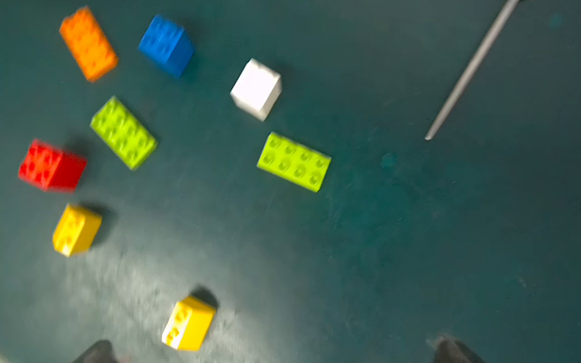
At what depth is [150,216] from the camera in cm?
32.7

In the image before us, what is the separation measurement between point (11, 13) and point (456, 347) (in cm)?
48.4

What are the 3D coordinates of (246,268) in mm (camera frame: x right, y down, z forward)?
(-44, 78, 326)

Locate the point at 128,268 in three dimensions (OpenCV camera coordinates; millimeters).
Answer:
(-160, 79, 321)

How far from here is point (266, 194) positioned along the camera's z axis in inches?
13.18

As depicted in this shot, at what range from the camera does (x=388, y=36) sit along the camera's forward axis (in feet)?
1.177

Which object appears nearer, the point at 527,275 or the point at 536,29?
the point at 527,275

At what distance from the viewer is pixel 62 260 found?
319mm

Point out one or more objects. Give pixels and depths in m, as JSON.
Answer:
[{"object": "metal fork", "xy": [493, 31], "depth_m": 0.358}]

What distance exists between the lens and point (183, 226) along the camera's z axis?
32.7 cm

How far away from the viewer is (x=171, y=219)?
1.075ft

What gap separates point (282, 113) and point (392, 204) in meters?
0.137

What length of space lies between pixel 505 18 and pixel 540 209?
180 mm

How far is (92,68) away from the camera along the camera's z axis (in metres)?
0.334

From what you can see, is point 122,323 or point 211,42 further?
point 211,42

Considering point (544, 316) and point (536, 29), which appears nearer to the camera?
point (544, 316)

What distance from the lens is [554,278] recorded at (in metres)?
0.337

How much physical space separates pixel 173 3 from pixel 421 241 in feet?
1.131
